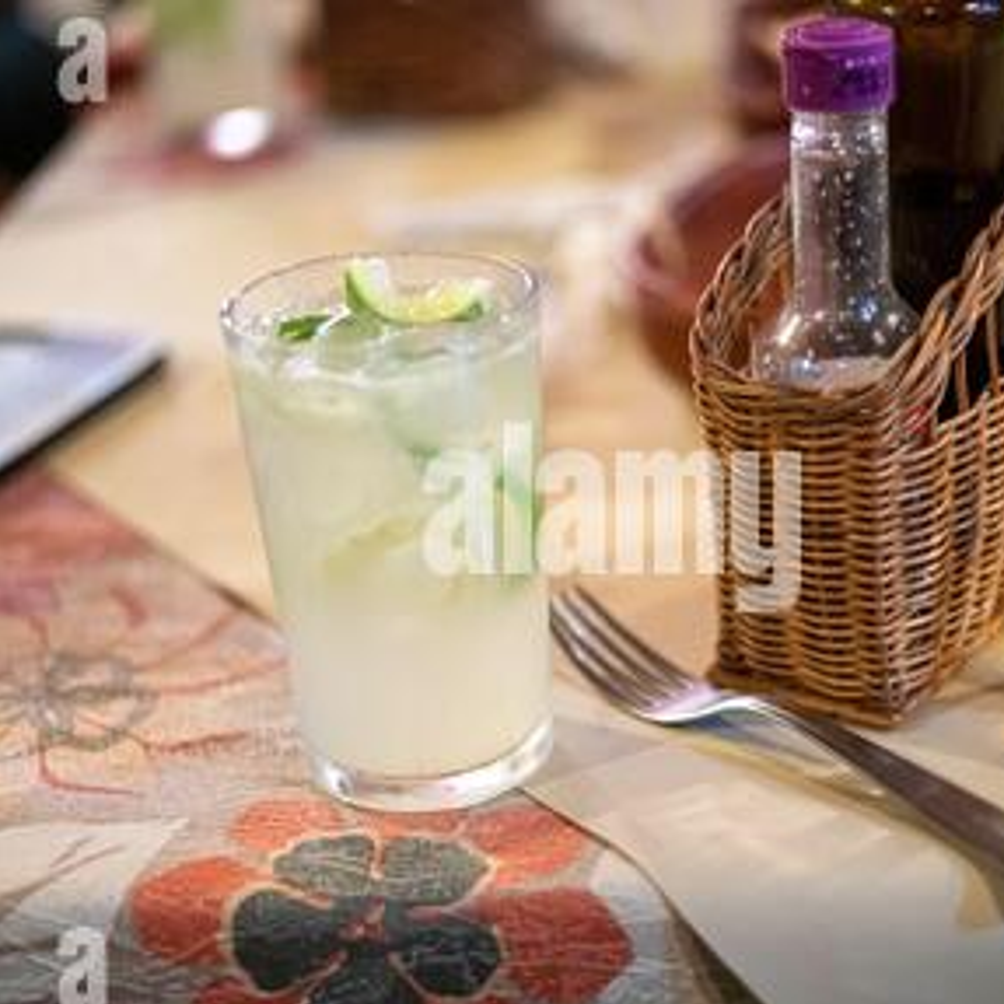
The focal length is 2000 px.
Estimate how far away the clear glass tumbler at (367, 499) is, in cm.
78.3
